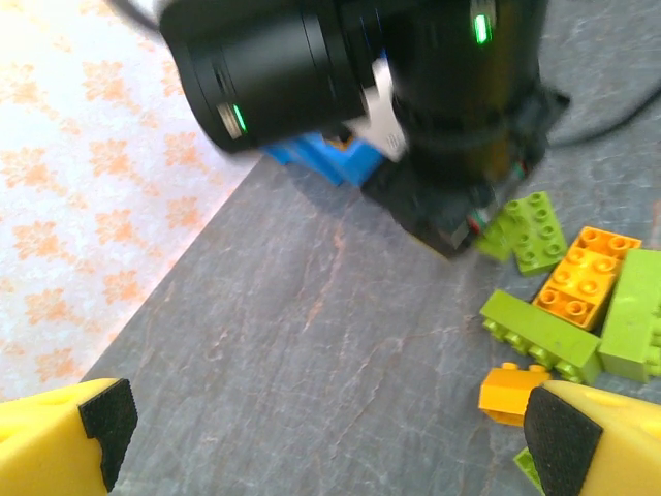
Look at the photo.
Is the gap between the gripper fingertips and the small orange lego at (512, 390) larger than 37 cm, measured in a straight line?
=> No
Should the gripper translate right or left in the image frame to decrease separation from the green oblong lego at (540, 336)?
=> right
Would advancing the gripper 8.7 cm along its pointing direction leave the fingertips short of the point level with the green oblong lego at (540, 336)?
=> Yes
